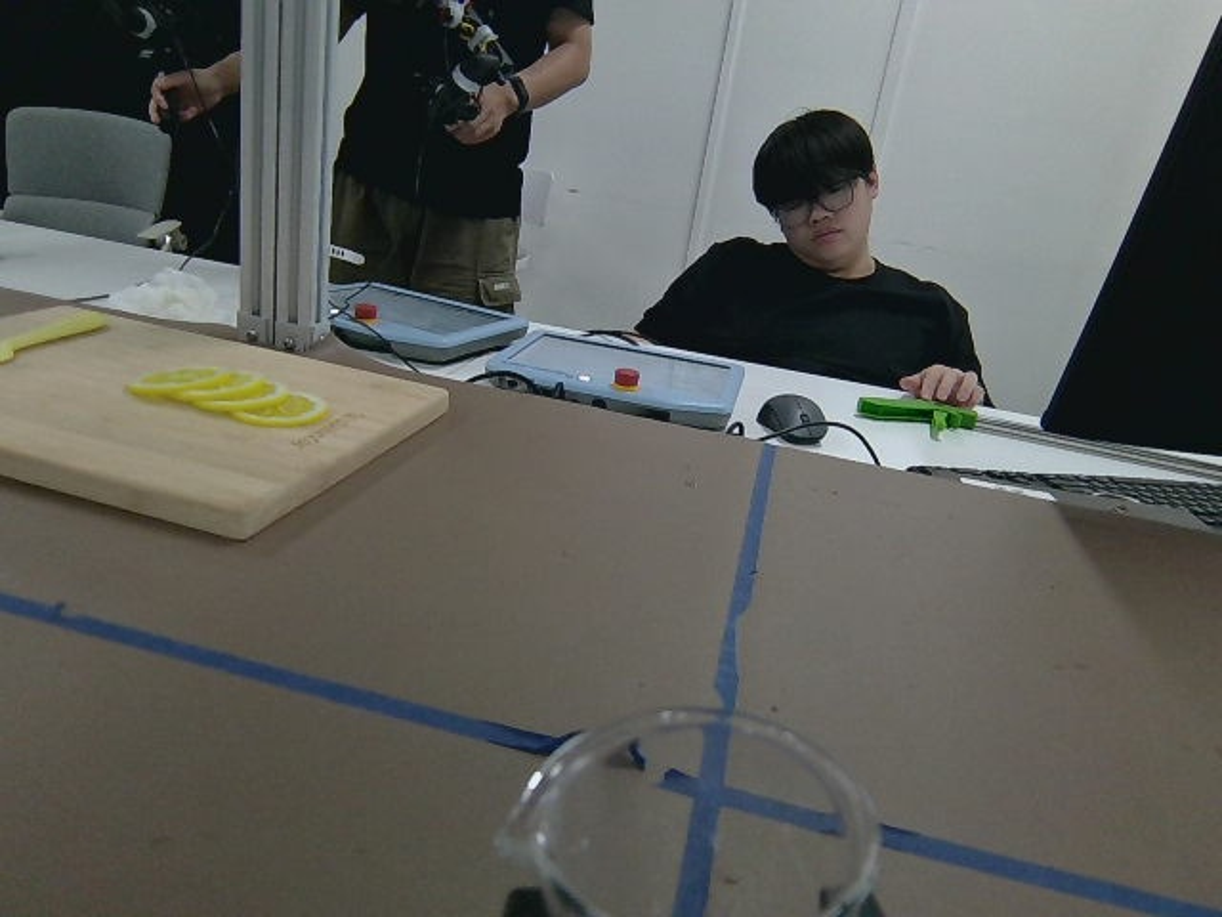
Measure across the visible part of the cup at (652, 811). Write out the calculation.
Physical size ≈ 12.2 cm
Opposite edges: (512, 811), (873, 811)
Size in pixels = 873 - 512 = 361 px
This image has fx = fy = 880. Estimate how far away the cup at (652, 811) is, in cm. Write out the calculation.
Distance = focal length × physical size / size in pixels = 880 × 12.2 / 361 = 29.7 cm
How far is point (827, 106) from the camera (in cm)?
233.7
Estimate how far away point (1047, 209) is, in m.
2.331
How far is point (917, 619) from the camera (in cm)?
45.4
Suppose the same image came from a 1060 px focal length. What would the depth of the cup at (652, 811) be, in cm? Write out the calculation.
Distance = focal length × physical size / size in pixels = 1060 × 12.2 / 361 = 35.8 cm
